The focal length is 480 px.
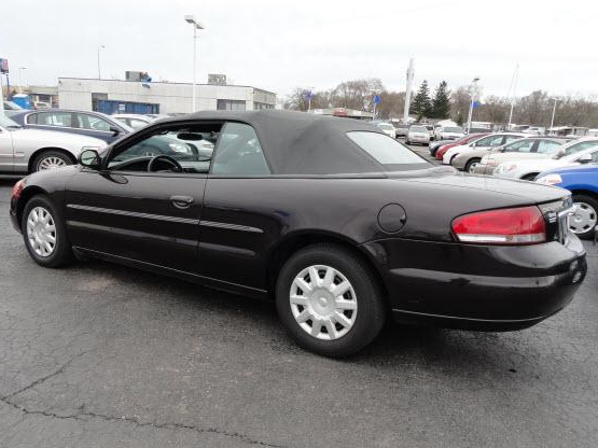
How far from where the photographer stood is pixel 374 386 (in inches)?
107

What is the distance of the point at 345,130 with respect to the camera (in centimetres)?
349

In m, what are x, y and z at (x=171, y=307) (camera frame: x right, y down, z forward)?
(-1.00, 0.66, 3.77)

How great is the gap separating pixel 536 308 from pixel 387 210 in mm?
954

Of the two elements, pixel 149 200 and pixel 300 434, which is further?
pixel 149 200

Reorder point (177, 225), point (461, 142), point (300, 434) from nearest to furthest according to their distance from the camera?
point (300, 434)
point (177, 225)
point (461, 142)

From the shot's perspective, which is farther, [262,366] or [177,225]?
[177,225]

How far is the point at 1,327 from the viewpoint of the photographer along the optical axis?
3.29m

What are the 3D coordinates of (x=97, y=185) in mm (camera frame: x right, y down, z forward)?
(-1722, -326, 4111)

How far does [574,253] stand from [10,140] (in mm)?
9523

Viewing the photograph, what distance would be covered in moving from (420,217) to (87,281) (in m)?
3.08

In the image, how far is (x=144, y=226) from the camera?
3750 mm

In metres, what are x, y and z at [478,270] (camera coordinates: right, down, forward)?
(0.96, 0.25, 2.56)

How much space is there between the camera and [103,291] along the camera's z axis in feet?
13.3

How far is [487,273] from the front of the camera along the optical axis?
255cm

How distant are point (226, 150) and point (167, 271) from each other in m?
1.07

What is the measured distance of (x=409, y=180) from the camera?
295 centimetres

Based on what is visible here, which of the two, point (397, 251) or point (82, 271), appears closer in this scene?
point (397, 251)

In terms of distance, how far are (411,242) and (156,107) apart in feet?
209

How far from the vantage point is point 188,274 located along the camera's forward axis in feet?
11.8

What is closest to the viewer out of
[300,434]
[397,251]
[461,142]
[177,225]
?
[300,434]

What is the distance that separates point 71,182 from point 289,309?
249 centimetres

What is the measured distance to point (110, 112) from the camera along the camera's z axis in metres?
60.0
